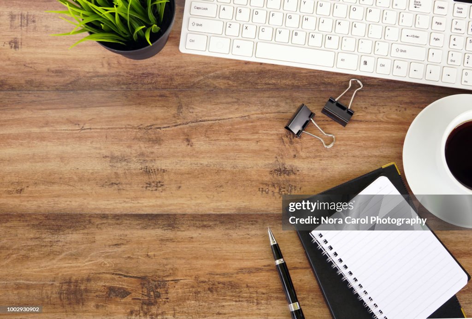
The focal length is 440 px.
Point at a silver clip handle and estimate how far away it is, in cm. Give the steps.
Position in the image: (323, 133)
Endpoints: (310, 119), (333, 144)
Apparent span = sqrt((333 - 310)^2 + (144 - 119)^2) = 34 px
Physical span: about 4.0 cm
Depth = focal length * physical span / apparent span = 440 * 4.0 / 34 = 51.8 cm
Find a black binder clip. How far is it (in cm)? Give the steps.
Position in the image: (303, 122)
Endpoints: (293, 115), (333, 144)
Apparent span = sqrt((333 - 293)^2 + (144 - 115)^2) = 49 px
Physical span: about 5.7 cm
Depth = focal length * physical span / apparent span = 440 * 5.7 / 49 = 51.2 cm
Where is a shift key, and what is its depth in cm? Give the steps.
Position in the image: (408, 52)
Endpoints: (392, 49), (425, 55)
Apparent span = sqrt((425 - 392)^2 + (55 - 49)^2) = 34 px
Physical span: about 3.8 cm
Depth = focal length * physical span / apparent span = 440 * 3.8 / 34 = 49.2 cm
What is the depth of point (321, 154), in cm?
51.1
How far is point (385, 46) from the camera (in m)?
0.492
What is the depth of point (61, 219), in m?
0.509
